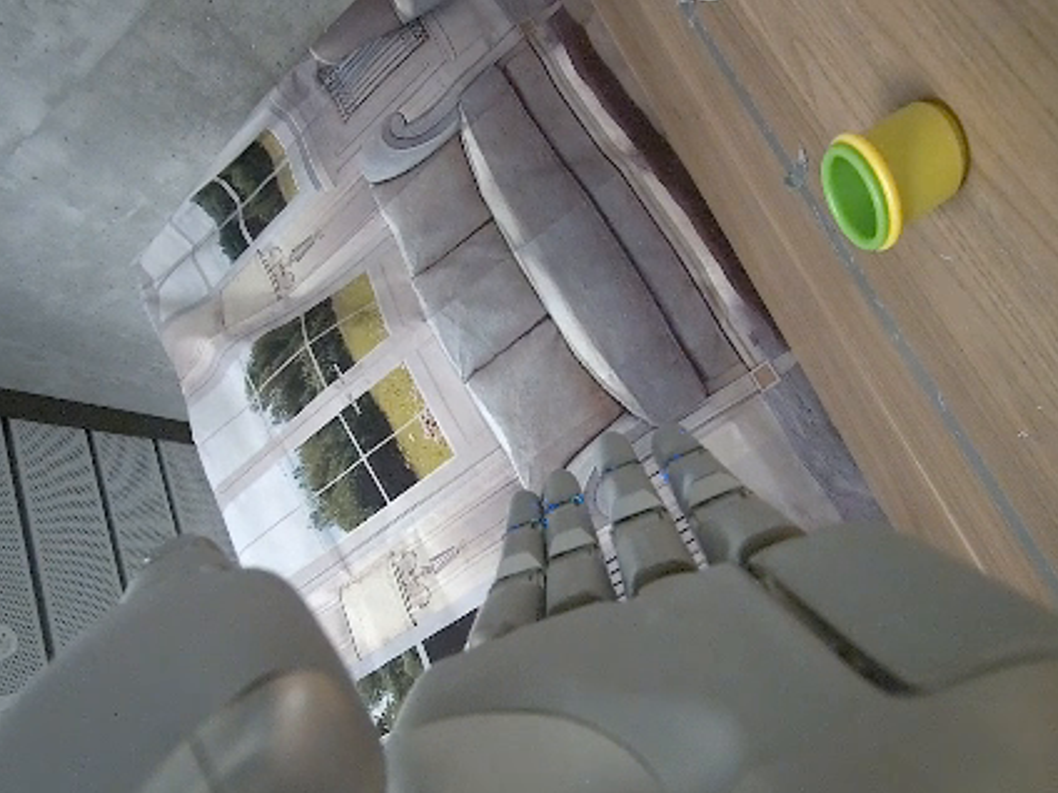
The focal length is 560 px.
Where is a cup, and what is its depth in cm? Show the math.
Position in the image: (889, 183)
Edge pixels: (875, 126), (921, 217)
Span in the image = sqrt((921 - 875)**2 + (217 - 126)**2) = 102 px
Physical span ~ 4.4 cm
Distance = focal length * physical span / span in the image = 560 * 4.4 / 102 = 24.2 cm
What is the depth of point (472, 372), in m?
0.772
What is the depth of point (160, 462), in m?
1.722
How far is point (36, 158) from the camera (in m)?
0.968
